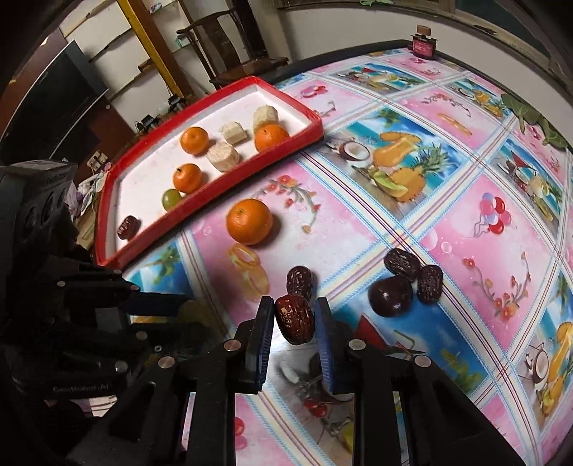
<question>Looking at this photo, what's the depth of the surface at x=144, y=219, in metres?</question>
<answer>0.226m, roughly.</answer>
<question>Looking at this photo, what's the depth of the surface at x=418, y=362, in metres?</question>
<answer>0.062m, roughly.</answer>
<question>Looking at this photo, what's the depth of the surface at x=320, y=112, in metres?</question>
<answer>0.245m, roughly.</answer>
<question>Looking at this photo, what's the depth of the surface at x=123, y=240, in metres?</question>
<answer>0.223m, roughly.</answer>
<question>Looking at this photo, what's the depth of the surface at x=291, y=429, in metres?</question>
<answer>0.115m, roughly.</answer>
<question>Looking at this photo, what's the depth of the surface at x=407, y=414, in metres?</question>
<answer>0.049m, roughly.</answer>
